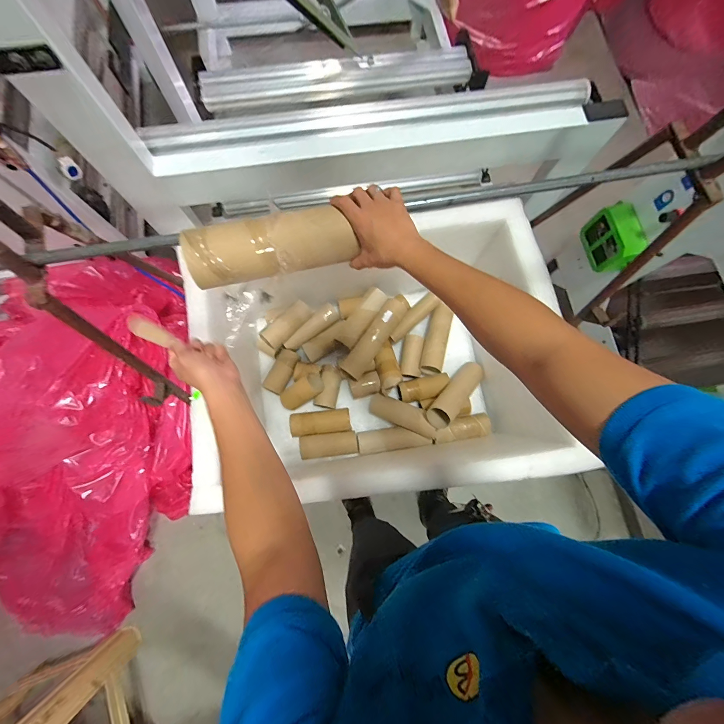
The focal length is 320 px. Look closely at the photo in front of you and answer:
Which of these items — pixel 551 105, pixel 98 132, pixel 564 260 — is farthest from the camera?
pixel 564 260

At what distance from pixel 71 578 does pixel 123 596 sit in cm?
17.9

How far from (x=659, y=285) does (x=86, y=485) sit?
195.3 centimetres

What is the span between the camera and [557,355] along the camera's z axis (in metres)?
0.27

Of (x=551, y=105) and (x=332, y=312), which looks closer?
(x=551, y=105)

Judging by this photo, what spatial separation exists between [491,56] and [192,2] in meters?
1.47

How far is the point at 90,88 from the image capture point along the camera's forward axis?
0.51 meters

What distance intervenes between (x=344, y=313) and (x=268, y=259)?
791mm

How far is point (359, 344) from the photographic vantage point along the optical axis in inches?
44.87

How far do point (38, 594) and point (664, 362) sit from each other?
8.000ft

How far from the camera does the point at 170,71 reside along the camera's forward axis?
3.149ft

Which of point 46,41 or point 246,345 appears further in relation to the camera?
point 246,345

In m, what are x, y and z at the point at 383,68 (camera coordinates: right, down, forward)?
(0.082, -1.124, 1.222)

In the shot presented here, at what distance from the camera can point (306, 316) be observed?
3.922 feet

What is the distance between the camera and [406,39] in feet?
5.75

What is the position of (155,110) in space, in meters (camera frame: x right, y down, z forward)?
(-0.670, -0.812, 1.029)

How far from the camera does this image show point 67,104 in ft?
1.75

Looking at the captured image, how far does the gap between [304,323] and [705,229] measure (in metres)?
1.14

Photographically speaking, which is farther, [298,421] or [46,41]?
[298,421]

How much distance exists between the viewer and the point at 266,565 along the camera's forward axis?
0.29 metres

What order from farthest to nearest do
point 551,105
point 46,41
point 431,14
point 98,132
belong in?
point 431,14, point 551,105, point 98,132, point 46,41

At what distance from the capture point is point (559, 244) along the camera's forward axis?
132.1 centimetres

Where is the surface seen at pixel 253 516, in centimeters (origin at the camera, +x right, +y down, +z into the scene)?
(-11.0, 15.6, 31.9)
